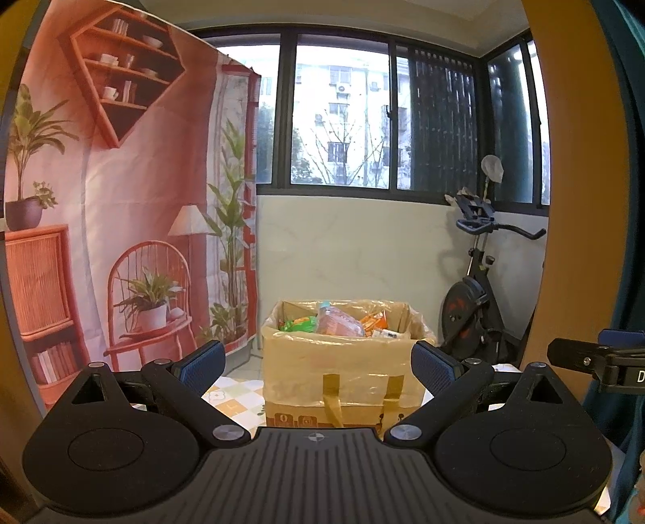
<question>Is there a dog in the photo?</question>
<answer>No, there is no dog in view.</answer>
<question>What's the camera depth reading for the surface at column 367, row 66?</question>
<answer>approximately 172.7 centimeters</answer>
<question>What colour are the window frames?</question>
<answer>Black</answer>
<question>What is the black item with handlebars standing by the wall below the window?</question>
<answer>An exercise bike</answer>
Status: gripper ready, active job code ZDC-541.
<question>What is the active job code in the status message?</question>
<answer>ZDC-541</answer>
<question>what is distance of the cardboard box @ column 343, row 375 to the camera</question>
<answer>approximately 47.7 centimeters</answer>
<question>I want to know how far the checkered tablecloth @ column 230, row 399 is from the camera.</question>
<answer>approximately 61.3 centimeters</answer>
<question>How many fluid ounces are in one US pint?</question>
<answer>There are 16 US fluid ounces in one US pint.</answer>
